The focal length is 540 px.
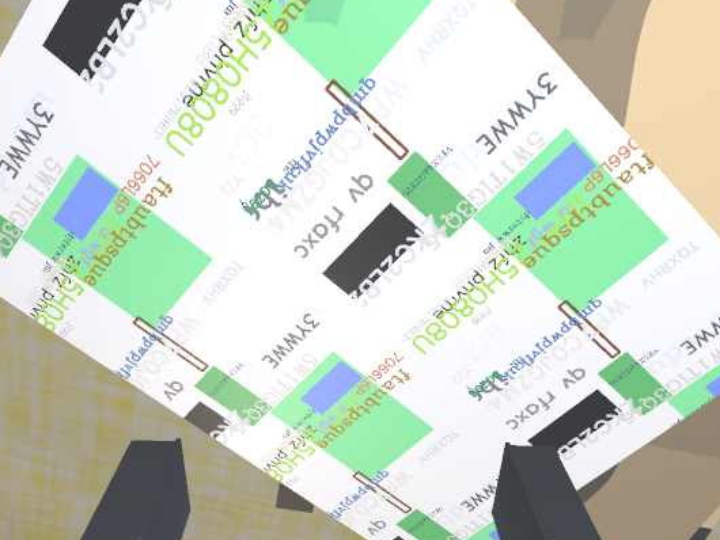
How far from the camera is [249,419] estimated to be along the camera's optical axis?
0.244m

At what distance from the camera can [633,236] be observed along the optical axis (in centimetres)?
20.9

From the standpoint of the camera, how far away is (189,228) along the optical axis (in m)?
0.209

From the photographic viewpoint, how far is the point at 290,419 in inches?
9.61

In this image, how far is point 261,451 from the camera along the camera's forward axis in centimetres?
25.1

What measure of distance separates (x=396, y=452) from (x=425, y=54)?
0.559 ft

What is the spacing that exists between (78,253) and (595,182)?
199 millimetres

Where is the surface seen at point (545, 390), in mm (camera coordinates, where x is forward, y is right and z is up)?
(237, 80, -52)

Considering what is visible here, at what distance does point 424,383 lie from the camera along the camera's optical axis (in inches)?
9.28

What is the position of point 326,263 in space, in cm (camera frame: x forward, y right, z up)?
(21.4, -1.3, 0.2)

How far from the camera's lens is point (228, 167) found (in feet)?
0.654

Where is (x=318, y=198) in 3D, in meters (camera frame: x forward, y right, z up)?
(0.204, -0.016, 0.026)

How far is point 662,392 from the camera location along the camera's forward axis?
0.237 m

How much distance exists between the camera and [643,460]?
0.827ft
